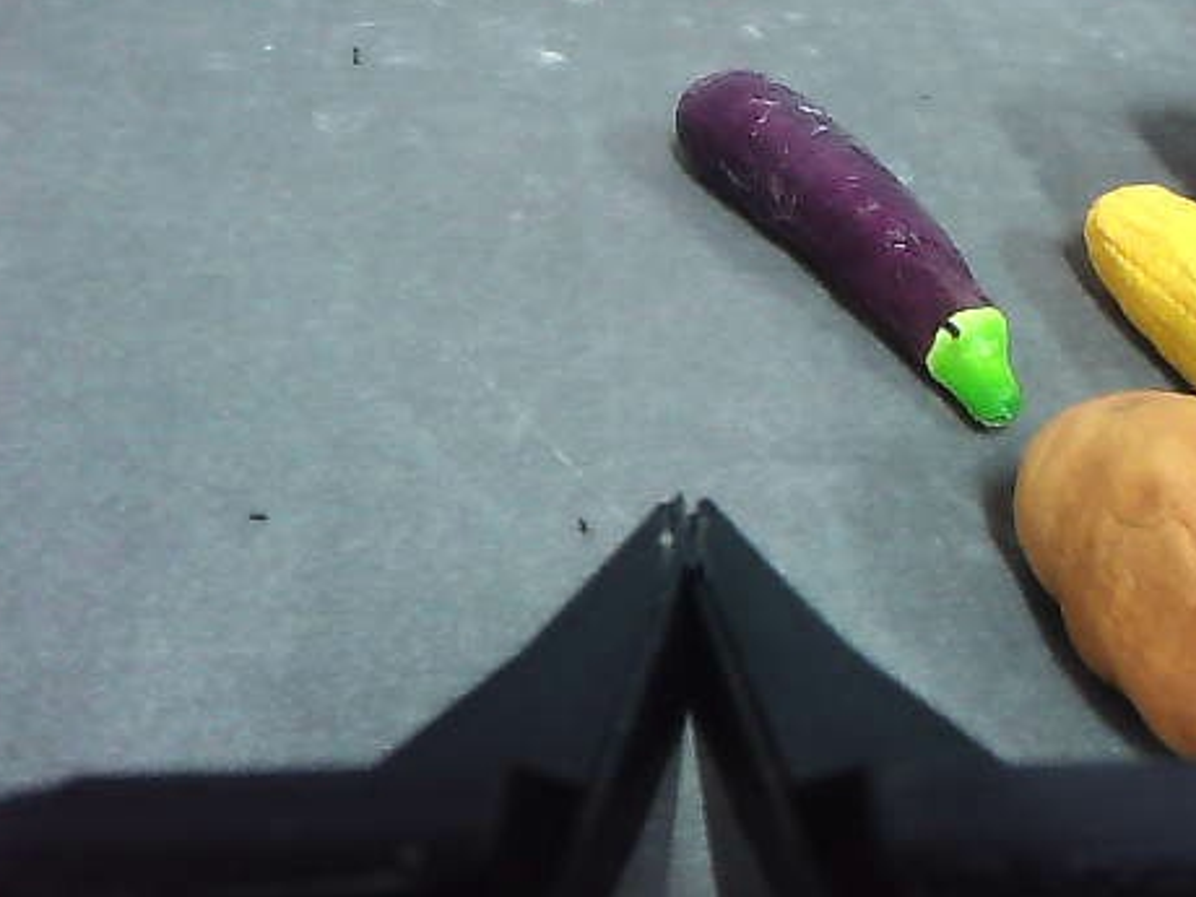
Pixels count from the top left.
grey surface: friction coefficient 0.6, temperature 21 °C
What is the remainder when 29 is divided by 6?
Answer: 5
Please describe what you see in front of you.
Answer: A purple eggplant with a green end lies on a grey surface, with a yellow object and a lumpy orange-brown object partly in view on the right, and dark gripper jaws at the bottom.
Could you tell me the width of the eggplant at <841, 230>, in centimetres? A rough figure will do. Number only.
Answer: 4
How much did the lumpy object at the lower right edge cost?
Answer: I can't tell its price from the picture.
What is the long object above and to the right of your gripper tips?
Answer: A purple eggplant with a green end
From the camera, how far is the eggplant at <841, 230>, in centimetres? A rough figure will do. Number only.
Answer: 35
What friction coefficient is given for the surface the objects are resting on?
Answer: 0.6
